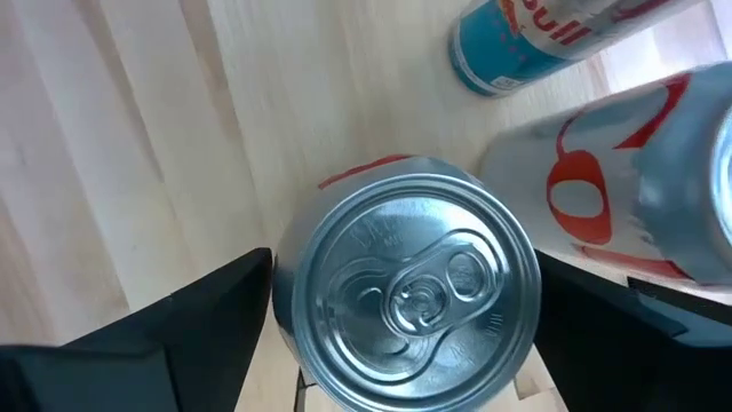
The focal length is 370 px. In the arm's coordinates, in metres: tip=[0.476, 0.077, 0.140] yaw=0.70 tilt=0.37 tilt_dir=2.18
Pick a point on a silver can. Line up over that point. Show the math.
Silver can: pixel (412, 287)
Spot straight below the gripper: (400, 269)
Gap right in the image ~ -0.001 m
Gap up in the image ~ 0.000 m
Image right, in the arm's axes = (cos(yaw), sin(yaw)) = (cos(0.70), sin(0.70)) = (0.765, 0.644)
Image up, in the arm's axes = (-sin(yaw), cos(yaw)) = (-0.644, 0.765)
Move = gap right * image right + gap up * image up = -0.001 * (0.765, 0.644) + 0.000 * (-0.644, 0.765) = (-0.001, -0.001) m
Goal = tip + move = (0.476, 0.077) + (-0.001, -0.001) = (0.475, 0.076) m
Distance to move = sqrt((-0.001)**2 + (-0.001)**2) = 0.001 m
Lined up before moving (within 0.02 m)? 0.001 < 0.02, so yes
